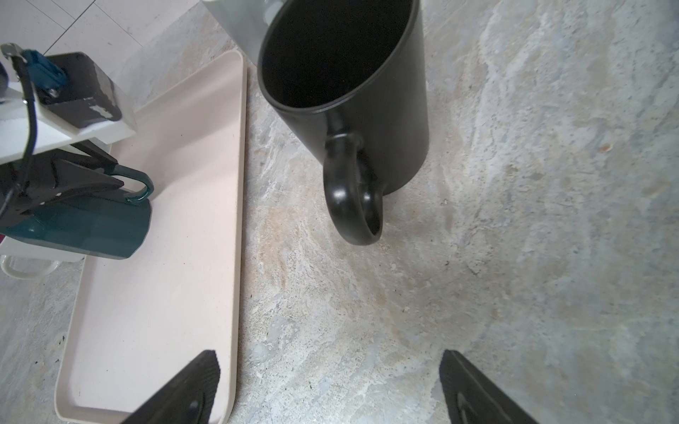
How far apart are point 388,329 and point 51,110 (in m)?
0.264

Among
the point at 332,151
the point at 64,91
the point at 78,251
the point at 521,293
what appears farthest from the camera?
the point at 78,251

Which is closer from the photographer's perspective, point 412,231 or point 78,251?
point 412,231

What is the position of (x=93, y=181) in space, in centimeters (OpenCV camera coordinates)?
(-23.8, -4.2, 24.1)

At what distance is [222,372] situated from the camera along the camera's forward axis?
20.3cm

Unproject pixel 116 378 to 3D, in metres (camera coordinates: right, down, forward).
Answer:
(-0.231, 0.155, 0.258)

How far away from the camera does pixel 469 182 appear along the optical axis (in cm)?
16.0

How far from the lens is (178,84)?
1.139 ft

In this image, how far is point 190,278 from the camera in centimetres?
24.8

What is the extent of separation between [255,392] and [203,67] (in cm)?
36.9

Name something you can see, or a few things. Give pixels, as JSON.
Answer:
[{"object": "upright black mug", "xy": [348, 74]}]

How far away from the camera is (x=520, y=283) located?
136 mm

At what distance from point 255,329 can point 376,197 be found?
0.144 meters

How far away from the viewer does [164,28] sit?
1.503 feet

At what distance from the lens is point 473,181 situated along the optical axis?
160mm

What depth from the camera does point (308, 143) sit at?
131 millimetres

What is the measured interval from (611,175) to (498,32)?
0.121m

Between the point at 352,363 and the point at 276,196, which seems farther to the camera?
the point at 276,196
